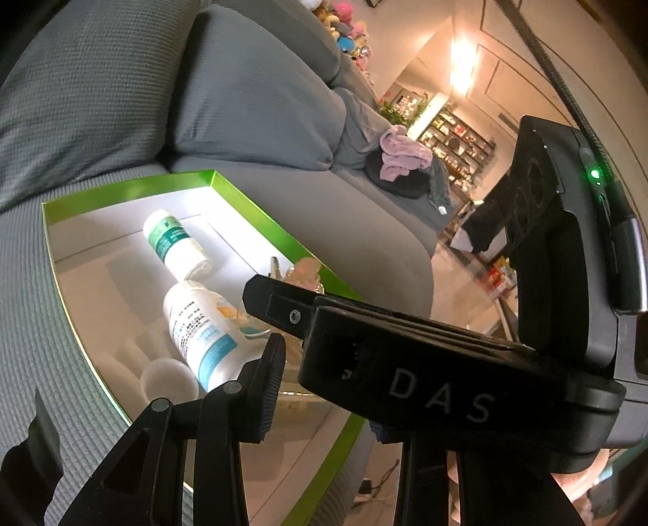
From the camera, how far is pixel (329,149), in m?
Roughly 0.762 m

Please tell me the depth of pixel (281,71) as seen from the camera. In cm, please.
Roughly 41.3 cm

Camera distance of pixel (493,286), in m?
Roughly 3.177 m

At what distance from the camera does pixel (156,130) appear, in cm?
Roughly 27.9 cm

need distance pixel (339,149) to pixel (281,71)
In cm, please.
Roughly 56.6 cm

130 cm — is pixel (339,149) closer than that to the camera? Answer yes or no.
Yes

